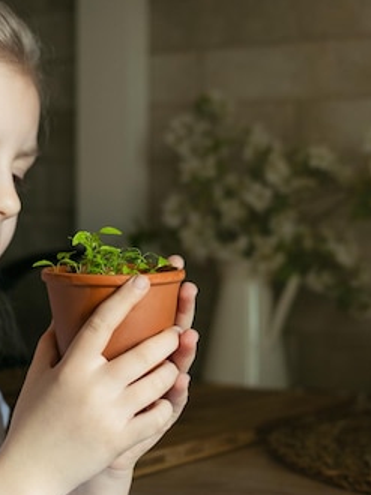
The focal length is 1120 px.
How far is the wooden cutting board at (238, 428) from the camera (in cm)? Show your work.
Edge pixels: (138, 460), (350, 398)
Real size: about 27.9 cm
Size in the image = sqrt((350 - 138)^2 + (460 - 398)^2) = 221 px
Depth = focal length * real size / size in the image = 1120 * 27.9 / 221 = 141.4 cm
